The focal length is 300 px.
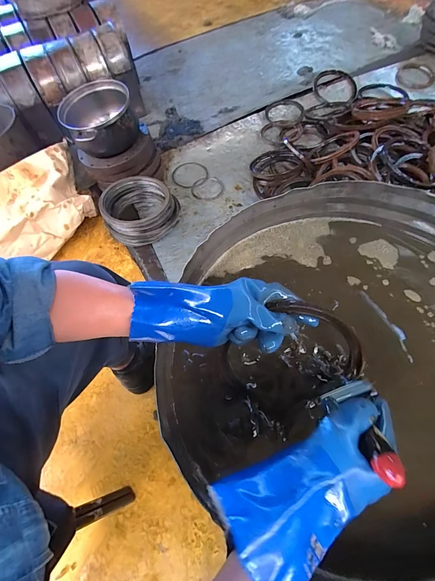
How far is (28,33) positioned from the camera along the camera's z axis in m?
1.283

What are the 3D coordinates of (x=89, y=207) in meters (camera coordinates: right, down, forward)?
(-0.413, -0.270, 0.966)

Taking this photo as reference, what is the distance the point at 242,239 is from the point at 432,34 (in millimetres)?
1711

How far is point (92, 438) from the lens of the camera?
72.3cm

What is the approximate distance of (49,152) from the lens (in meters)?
0.969

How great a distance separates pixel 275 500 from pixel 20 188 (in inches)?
40.77

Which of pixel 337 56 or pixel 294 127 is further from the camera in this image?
pixel 337 56

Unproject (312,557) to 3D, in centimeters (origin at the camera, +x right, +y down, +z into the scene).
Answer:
(8.0, 22.5, 25.2)

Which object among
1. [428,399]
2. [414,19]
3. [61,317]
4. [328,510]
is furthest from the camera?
[414,19]

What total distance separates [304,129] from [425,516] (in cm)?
118.9

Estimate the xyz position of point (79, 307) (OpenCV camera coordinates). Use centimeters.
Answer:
(-15.3, 1.9, 33.1)

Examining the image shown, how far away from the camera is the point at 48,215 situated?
0.886 meters

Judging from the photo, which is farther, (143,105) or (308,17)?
(308,17)

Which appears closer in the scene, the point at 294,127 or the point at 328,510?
the point at 328,510

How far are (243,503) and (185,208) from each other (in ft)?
2.880

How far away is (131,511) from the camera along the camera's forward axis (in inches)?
25.52

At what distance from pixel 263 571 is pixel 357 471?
0.389 feet

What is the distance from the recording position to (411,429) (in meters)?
0.415

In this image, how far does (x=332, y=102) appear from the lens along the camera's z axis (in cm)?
120.3

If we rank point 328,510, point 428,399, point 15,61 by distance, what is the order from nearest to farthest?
point 328,510 < point 428,399 < point 15,61

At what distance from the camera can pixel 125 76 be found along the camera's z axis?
3.847 ft

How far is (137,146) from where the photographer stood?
0.907m

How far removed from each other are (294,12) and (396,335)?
2.136m
